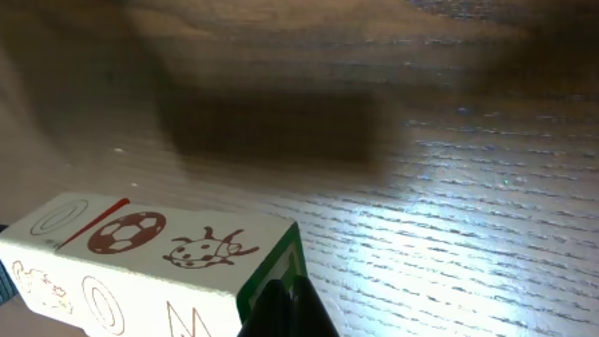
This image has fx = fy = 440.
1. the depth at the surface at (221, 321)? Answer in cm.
I'd say 9.5 centimeters.
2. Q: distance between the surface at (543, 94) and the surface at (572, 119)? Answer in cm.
Close to 0.9 centimeters.
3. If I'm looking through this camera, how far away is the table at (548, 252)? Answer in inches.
Estimated at 4.9 inches.
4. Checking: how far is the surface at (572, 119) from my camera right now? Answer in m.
About 0.112 meters from the camera.
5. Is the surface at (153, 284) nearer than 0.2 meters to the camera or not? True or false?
true
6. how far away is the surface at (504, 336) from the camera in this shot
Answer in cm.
Looks like 13.6 centimeters.
